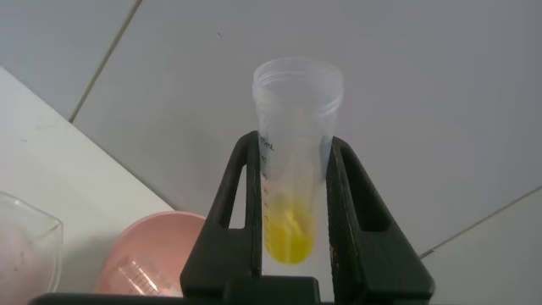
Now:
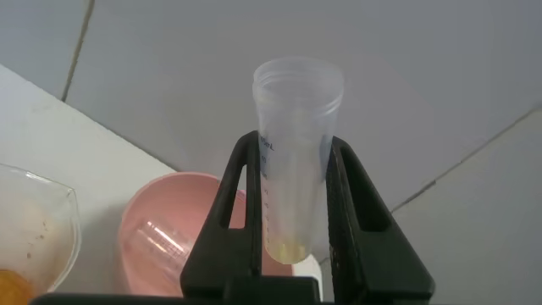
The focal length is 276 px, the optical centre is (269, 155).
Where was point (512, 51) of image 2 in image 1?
[513, 133]
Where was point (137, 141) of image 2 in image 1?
[136, 171]
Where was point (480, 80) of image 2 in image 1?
[482, 156]
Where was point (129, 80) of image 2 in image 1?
[140, 112]
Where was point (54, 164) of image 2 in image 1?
[46, 185]
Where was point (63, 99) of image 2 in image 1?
[71, 120]
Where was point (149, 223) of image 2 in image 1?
[133, 262]
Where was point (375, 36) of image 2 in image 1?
[384, 103]
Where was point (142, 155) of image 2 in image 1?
[138, 186]
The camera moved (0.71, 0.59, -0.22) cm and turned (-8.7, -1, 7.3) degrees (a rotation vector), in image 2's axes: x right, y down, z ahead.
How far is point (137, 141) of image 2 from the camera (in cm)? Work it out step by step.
Match in image 1: (136, 171)
Lens distortion: small
Corrected for the turn = (136, 171) rotated by (8.7, 1, -7.3) degrees = (143, 146)
Shift in x = 143 − 137 = 6 px, too small to triangulate
Depth by eye ≈ 32.7 cm
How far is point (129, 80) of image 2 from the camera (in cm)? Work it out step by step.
Match in image 1: (140, 112)
Lens distortion: small
Corrected for the turn = (140, 112) rotated by (8.7, 1, -7.3) degrees = (135, 86)
Shift in x = 135 − 129 = 6 px, too small to triangulate
Depth by eye ≈ 29.0 cm
